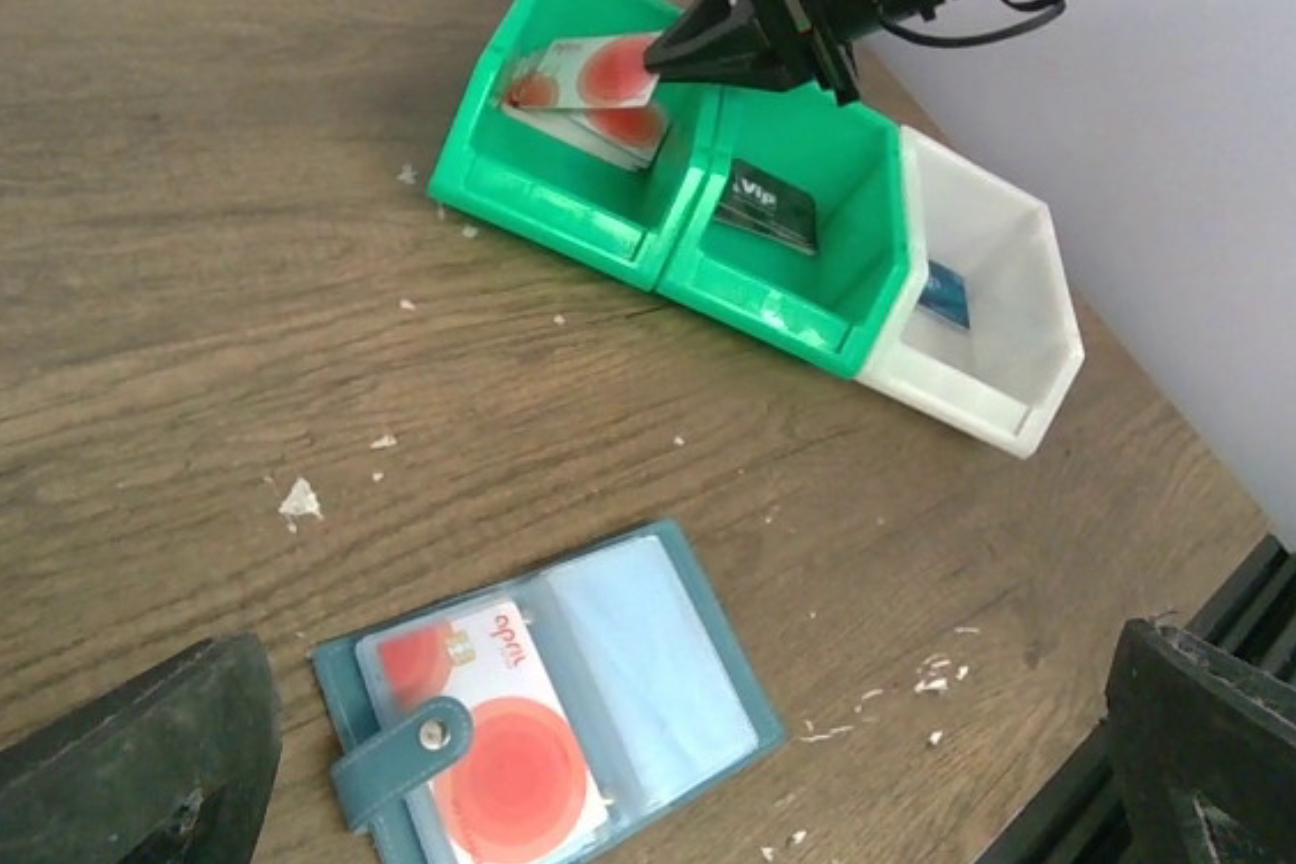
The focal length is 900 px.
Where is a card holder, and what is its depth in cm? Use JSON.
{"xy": [527, 718], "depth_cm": 32.1}
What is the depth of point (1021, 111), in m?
0.785
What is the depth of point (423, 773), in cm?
28.0
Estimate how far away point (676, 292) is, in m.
0.465
